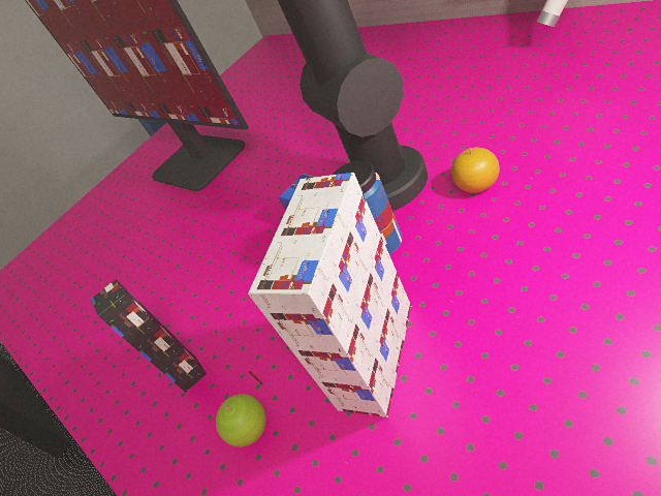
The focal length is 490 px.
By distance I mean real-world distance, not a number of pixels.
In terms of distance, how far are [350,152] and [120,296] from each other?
0.390 meters

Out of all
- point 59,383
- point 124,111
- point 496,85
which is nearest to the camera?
point 59,383

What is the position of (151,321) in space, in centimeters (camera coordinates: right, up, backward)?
(-22.4, -9.3, -60.1)

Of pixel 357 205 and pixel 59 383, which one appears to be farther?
pixel 59 383

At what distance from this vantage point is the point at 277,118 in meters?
1.149

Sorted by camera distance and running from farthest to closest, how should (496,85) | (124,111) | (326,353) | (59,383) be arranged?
(124,111), (496,85), (59,383), (326,353)

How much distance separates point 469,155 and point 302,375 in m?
0.383

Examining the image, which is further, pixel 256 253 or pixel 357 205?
pixel 256 253

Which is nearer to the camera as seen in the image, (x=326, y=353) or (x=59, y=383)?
(x=326, y=353)

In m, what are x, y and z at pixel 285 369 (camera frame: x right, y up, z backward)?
(-0.060, -0.161, -0.646)

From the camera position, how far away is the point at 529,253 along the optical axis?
634 millimetres

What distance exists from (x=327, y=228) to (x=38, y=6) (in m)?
0.989

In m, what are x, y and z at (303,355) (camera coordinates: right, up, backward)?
(-0.028, -0.108, -0.492)

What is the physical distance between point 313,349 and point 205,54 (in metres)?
0.561

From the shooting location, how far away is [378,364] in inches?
20.95

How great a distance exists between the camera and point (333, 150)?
965mm

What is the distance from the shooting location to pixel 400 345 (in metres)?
0.598

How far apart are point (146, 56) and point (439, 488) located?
861mm

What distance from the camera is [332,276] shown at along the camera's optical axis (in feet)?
1.443

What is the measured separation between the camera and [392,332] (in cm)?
57.7

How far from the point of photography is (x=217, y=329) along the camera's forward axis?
74.4 cm

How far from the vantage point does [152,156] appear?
1.274m

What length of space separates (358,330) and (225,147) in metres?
0.762
